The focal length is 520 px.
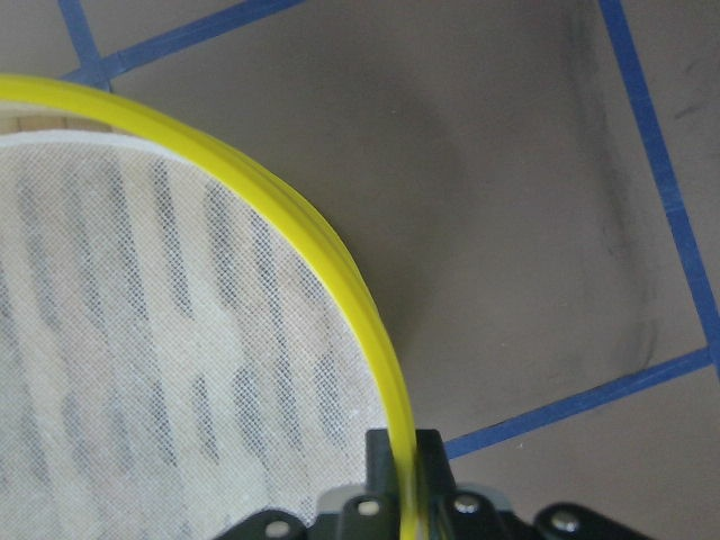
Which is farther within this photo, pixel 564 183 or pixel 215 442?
pixel 564 183

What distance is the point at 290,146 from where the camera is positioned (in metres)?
0.249

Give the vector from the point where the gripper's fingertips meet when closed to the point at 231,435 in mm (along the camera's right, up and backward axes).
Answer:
(-54, 6, -6)

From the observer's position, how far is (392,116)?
0.248m

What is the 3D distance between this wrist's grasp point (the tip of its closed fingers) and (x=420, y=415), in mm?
106

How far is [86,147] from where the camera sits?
15.0cm

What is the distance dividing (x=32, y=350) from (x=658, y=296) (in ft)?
0.877

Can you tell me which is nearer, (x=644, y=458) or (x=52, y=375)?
(x=52, y=375)

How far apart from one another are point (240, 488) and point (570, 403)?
17.2 cm

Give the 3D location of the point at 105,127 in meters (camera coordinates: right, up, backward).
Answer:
(-0.074, 0.039, -0.147)

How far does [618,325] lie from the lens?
0.259 metres

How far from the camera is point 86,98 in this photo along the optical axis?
0.122m

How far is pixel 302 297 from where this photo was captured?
156mm

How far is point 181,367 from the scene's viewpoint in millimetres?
165

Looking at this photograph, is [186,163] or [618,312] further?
[618,312]

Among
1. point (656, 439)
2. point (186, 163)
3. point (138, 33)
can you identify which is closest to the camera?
point (186, 163)

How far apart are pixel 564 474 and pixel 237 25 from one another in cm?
27.4

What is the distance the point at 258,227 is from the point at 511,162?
0.146 m

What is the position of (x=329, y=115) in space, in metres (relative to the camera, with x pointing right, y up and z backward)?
(-0.018, 0.072, -0.248)

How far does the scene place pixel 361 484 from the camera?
124mm

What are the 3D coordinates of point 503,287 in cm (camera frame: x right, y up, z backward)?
(6.7, -1.0, -25.6)

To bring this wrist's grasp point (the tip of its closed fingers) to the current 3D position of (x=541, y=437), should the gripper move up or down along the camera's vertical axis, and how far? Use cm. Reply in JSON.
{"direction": "down", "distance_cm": 2.7}

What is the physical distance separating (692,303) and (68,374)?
0.273 meters

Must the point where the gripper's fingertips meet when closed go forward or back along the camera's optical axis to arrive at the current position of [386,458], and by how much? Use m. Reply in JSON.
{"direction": "back", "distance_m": 0.029}

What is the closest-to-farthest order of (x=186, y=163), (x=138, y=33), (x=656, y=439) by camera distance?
(x=186, y=163), (x=138, y=33), (x=656, y=439)

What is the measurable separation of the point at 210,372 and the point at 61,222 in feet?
0.211

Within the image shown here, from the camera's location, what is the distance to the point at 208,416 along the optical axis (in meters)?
0.166
